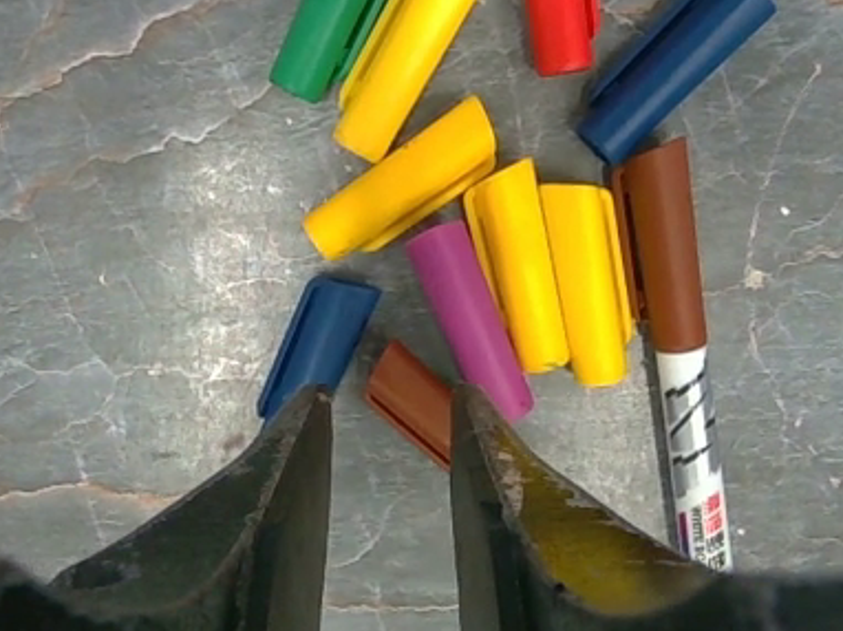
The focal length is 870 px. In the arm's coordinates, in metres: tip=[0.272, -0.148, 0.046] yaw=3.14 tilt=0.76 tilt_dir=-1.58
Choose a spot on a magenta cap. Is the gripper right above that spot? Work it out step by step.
Magenta cap: at (440, 252)
Where the gripper would land: (389, 376)
Offset right in the picture ≈ 0.010 m
Offset up in the picture ≈ 0.024 m
Picture right, in the arm's axes = (cos(yaw), sin(yaw)) = (cos(3.14), sin(3.14)) = (-1.000, 0.002)
Picture up, in the arm's axes = (-sin(yaw), cos(yaw)) = (-0.002, -1.000)
Move = offset right × picture right + offset up × picture up = 0.010 × (-1.000, 0.002) + 0.024 × (-0.002, -1.000) = (-0.010, -0.024) m
New position = tip + move = (0.272, -0.148) + (-0.010, -0.024) = (0.262, -0.172) m
Distance to move = √((-0.010)² + (-0.024)²) = 0.026 m
Lined up (within 0.02 m)? 0.026 ≥ 0.02, so no
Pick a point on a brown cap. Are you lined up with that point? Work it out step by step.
Brown cap: at (411, 396)
Where the gripper would land: (389, 376)
Offset right in the picture ≈ 0.004 m
Offset up in the picture ≈ -0.004 m
Picture right, in the arm's axes = (cos(yaw), sin(yaw)) = (cos(3.14), sin(3.14)) = (-1.000, 0.002)
Picture up, in the arm's axes = (-sin(yaw), cos(yaw)) = (-0.002, -1.000)
Move = offset right × picture right + offset up × picture up = 0.004 × (-1.000, 0.002) + (-0.004) × (-0.002, -1.000) = (-0.004, 0.004) m
New position = tip + move = (0.272, -0.148) + (-0.004, 0.004) = (0.268, -0.144) m
Distance to move = √((-0.004)² + 0.004²) = 0.006 m
Lined up (within 0.02 m)? 0.006 < 0.02, so yes
